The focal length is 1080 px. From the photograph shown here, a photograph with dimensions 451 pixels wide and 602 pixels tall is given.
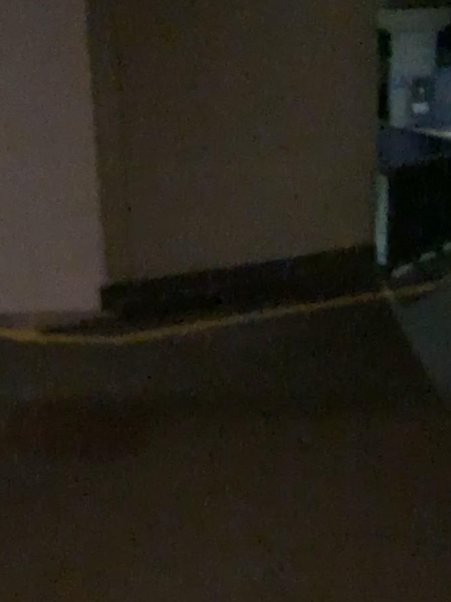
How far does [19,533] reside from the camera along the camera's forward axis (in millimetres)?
3856

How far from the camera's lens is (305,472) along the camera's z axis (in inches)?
175

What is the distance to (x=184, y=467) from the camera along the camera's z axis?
4538mm

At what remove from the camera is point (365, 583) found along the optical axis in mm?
3375

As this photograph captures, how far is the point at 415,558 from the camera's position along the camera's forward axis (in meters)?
3.55
